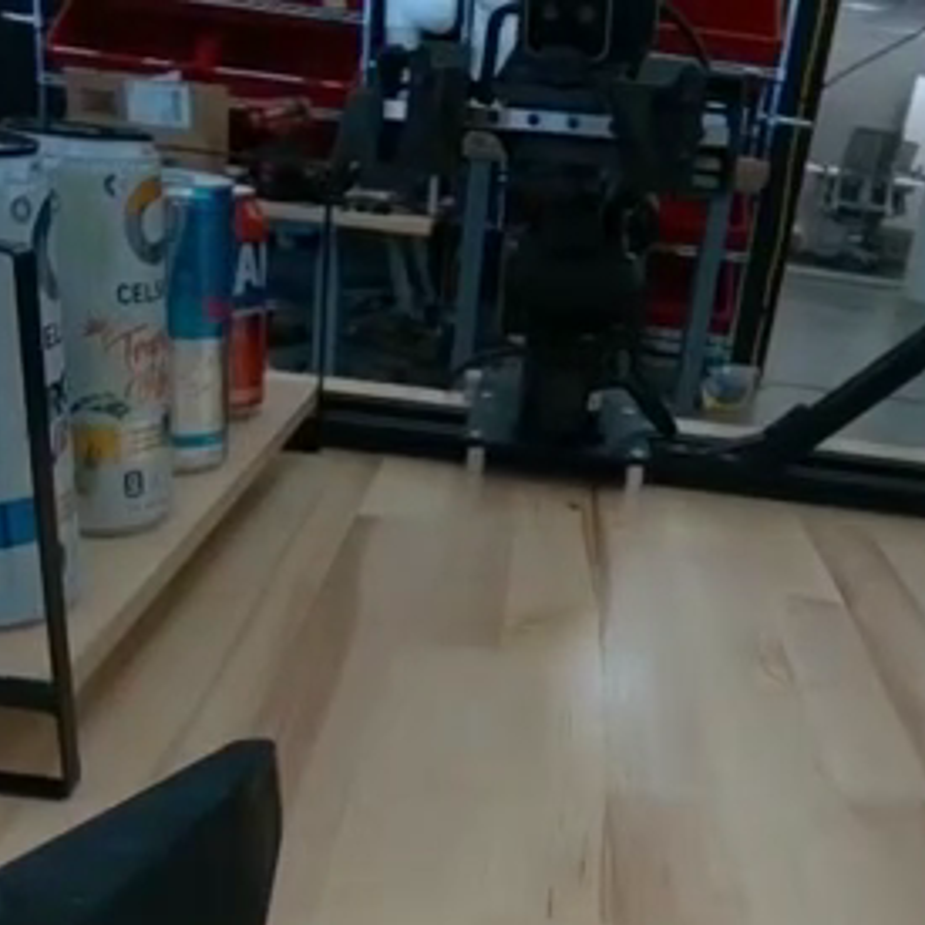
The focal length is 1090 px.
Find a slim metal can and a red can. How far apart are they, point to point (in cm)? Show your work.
Slim metal can: pixel (196, 190), depth: about 48.3 cm
Red can: pixel (257, 307), depth: about 61.2 cm
Difference in the image plane: about 1.8 cm
Depth difference = 61.2 - 48.3 = 12.9 cm
Straight-line distance = sqrt(difference in the image plane^2 + depth difference^2) = sqrt(1.8^2 + 12.9^2) = 13.0 cm
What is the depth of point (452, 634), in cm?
51.1
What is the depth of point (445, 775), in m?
0.41
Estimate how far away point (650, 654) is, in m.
0.52
